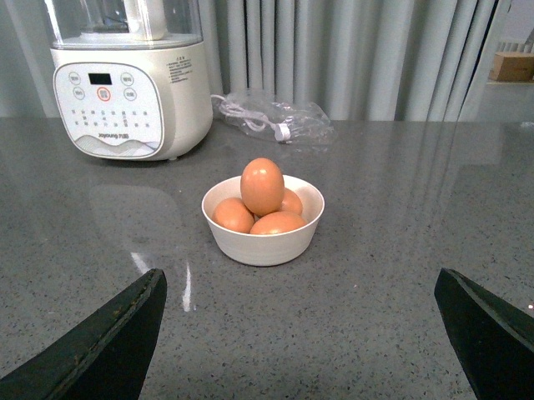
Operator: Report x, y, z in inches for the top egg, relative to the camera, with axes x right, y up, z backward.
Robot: -0.2, 0.9, -11.9
